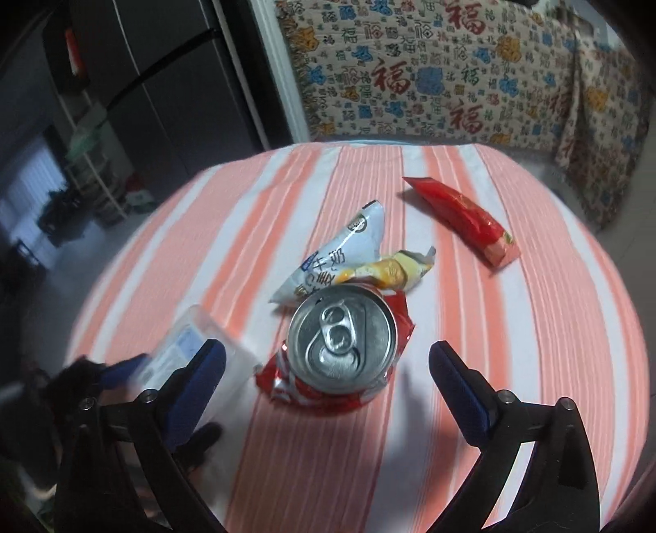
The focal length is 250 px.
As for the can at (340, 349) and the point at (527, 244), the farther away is the point at (527, 244).
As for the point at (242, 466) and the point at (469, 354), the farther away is the point at (469, 354).
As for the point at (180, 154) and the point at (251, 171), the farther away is the point at (180, 154).
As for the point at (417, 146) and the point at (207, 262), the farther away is the point at (417, 146).
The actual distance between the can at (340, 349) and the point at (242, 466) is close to 3.7 in.
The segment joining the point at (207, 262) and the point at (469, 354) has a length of 8.7 in.
